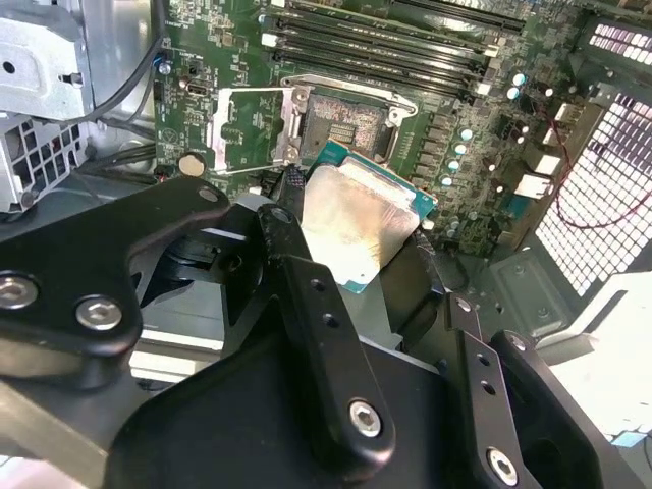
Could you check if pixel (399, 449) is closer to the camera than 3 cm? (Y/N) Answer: N
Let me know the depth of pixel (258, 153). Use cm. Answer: 32.3
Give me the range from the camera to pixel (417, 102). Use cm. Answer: 29.7
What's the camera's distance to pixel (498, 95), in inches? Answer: 11.5
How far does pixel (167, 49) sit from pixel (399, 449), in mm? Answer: 298
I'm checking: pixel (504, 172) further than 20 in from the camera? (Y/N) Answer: N
